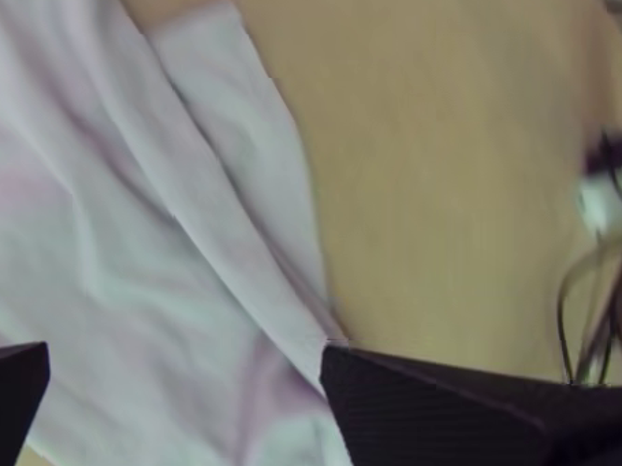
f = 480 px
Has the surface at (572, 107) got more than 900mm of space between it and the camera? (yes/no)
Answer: No
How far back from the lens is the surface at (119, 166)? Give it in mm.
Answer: Depth: 250mm.
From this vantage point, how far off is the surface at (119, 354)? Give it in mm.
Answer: Roughly 245mm from the viewpoint.
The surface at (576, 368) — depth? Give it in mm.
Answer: The depth is 390mm.
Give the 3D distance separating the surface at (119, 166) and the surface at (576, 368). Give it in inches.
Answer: Straight line: 16.9in.
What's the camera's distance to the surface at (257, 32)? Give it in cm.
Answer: The surface at (257, 32) sits about 29.6cm away.
